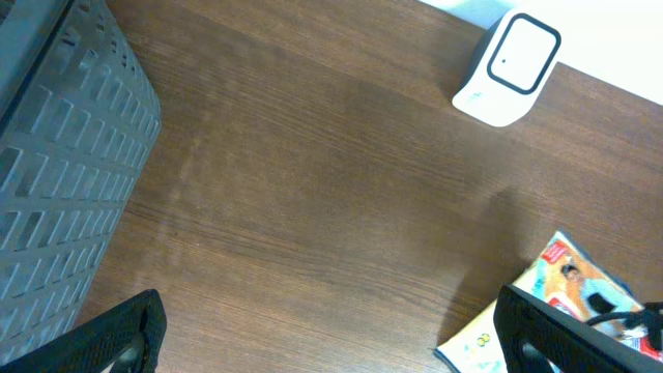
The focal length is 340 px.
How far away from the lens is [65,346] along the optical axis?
0.063m

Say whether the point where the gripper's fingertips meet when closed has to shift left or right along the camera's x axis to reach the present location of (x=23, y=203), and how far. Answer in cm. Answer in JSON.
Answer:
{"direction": "left", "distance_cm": 18.7}

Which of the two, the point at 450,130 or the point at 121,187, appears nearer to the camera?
the point at 121,187

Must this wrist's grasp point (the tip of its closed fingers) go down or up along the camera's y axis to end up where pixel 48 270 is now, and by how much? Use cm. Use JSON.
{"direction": "down", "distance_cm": 3.3}

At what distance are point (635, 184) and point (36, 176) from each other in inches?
29.04

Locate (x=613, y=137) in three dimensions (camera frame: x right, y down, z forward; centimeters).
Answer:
(44.8, -8.0, 53.0)

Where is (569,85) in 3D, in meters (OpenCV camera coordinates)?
(0.374, -0.161, 0.525)

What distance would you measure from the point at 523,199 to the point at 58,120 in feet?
1.761

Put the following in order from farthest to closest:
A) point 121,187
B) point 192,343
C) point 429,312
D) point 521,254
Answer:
point 521,254, point 429,312, point 192,343, point 121,187

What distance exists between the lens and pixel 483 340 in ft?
1.504

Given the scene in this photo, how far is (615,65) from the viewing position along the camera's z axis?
50.0 cm

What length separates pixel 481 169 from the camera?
48.5 cm

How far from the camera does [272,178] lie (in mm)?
434

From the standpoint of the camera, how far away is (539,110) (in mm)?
511

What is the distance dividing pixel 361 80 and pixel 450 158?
16.7 centimetres

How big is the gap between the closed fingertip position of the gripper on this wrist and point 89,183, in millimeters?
276

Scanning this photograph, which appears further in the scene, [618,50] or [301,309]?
[618,50]

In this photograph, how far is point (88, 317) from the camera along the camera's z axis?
0.383 metres

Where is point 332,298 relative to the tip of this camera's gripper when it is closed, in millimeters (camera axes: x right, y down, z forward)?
(0, 109, 336)

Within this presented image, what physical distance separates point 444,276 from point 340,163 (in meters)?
0.210

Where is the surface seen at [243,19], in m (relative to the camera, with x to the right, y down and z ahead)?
(-0.119, -0.226, 0.448)

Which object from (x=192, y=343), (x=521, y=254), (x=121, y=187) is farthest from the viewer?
(x=521, y=254)

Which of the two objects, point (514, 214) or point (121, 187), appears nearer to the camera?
point (121, 187)

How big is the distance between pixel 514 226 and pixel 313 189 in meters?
0.297

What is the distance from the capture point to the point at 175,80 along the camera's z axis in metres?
0.425

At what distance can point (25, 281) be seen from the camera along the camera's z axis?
0.241 meters

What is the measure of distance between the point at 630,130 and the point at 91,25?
2.335 ft
